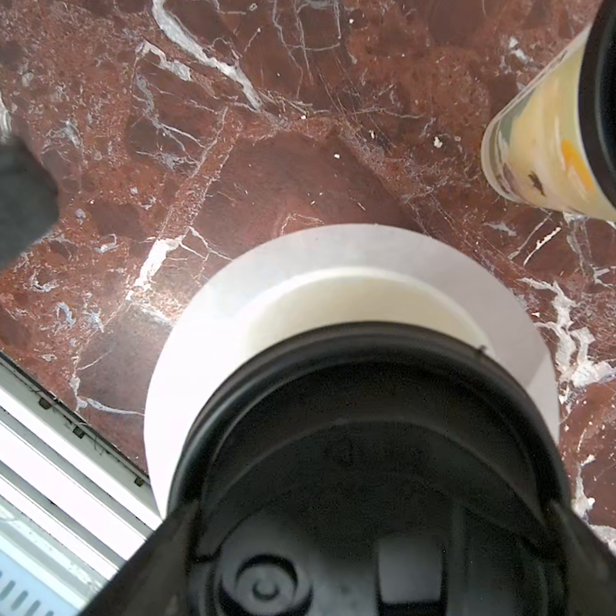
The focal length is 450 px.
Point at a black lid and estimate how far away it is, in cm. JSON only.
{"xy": [372, 473], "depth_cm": 8.3}
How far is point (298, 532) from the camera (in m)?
0.085
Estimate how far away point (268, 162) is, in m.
0.290
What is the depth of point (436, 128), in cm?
28.9
